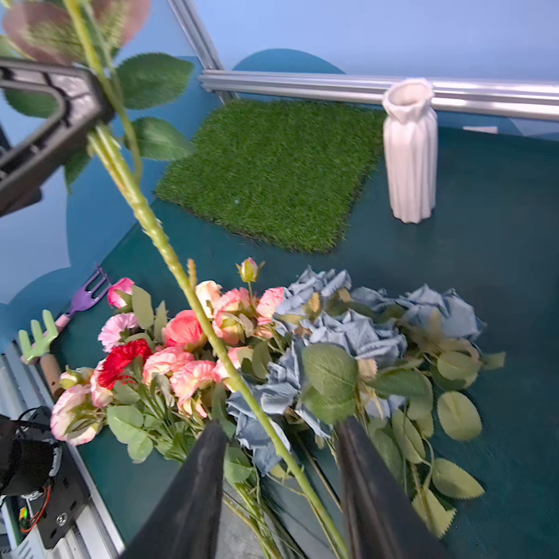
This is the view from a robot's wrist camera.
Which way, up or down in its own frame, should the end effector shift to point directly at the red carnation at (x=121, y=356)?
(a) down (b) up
a
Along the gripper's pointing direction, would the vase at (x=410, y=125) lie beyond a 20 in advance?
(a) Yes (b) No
b
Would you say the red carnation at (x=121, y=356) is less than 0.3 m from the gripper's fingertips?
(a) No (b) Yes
a
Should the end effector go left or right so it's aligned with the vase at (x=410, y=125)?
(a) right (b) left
a
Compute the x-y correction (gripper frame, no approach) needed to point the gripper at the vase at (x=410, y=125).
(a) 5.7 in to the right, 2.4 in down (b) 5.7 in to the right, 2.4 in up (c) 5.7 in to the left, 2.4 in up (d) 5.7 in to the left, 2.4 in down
b
